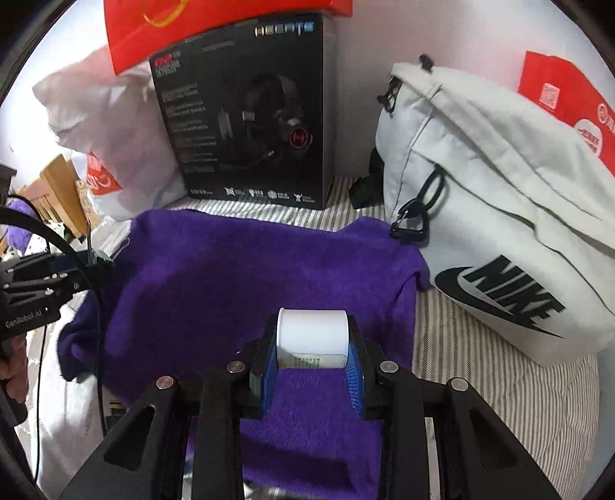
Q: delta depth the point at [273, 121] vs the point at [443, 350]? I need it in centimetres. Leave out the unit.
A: 3.4
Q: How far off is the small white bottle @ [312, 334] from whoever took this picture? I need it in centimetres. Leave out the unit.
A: 9.8
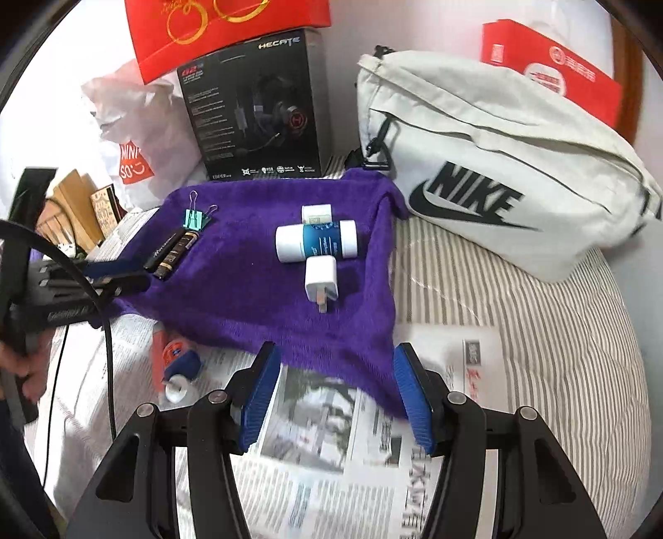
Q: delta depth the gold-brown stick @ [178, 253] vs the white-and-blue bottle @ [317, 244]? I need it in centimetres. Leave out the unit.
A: 4.6
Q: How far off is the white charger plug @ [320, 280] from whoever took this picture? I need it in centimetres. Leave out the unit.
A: 20.4
